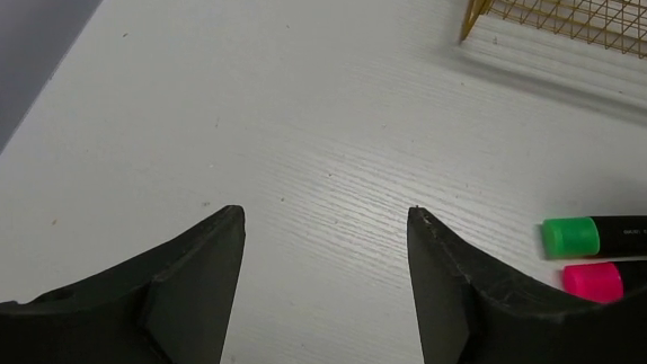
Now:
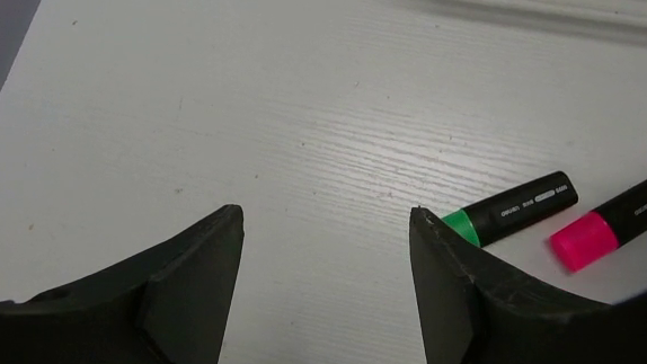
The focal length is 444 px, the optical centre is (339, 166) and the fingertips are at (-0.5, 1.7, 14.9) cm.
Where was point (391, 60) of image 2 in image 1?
[417, 108]
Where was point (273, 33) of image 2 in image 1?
[310, 69]
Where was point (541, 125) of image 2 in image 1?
[549, 184]
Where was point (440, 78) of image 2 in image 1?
[461, 130]
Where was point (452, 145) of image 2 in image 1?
[468, 193]
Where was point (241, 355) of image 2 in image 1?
out of view
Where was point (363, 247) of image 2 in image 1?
[377, 278]
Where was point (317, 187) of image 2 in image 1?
[339, 217]
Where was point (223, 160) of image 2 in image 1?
[252, 180]
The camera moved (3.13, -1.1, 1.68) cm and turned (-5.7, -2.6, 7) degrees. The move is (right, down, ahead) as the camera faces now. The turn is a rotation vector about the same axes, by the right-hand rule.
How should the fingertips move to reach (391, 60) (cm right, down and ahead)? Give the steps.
Same point in image 1: (417, 108)
Lens distortion: small
Corrected for the turn = (417, 108) rotated by (5.7, 2.6, -7) degrees = (429, 51)
Disparity in x = 429 - 391 = 38 px
Pixels from centre = 429 - 339 = 90 px
Depth = (focal length * move right - pixels from centre * move ahead) / disparity = (444 * 3.13 - 90 * 1.68) / 38 = (1389.72 - 151.2) / 38 = 1238.52 / 38 = 32.6 cm
Right of the camera = (x - centre x) * depth / focal length = (391 - 339) * 32.6 / 444 = 3.8 cm
Down from the camera = (y - centre y) * depth / focal length = (60 - 166) * 32.6 / 444 = -7.8 cm
From the fingertips = (right, down, depth) - fingertips = (3.8, -7.8, 32.6) - (-0.5, 1.7, 14.9) = (4.3, -9.5, 17.7) cm
Between the fingers? no
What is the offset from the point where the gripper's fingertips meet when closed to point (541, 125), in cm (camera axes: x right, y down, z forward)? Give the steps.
Same point in image 1: (549, 184)
Lens distortion: small
Corrected for the turn = (549, 184) rotated by (5.7, 2.6, -7) degrees = (573, 112)
Disparity in x = 573 - 541 = 32 px
Pixels from centre = 573 - 339 = 234 px
Depth = (focal length * move right - pixels from centre * move ahead) / disparity = (444 * 3.13 - 234 * 1.68) / 32 = (1389.72 - 393.12) / 32 = 996.6 / 32 = 31.1 cm
Right of the camera = (x - centre x) * depth / focal length = (541 - 339) * 31.1 / 444 = 14.1 cm
Down from the camera = (y - centre y) * depth / focal length = (125 - 166) * 31.1 / 444 = -2.9 cm
From the fingertips = (right, down, depth) - fingertips = (14.1, -2.9, 31.1) - (-0.5, 1.7, 14.9) = (14.6, -4.6, 16.2) cm
Between the fingers? no
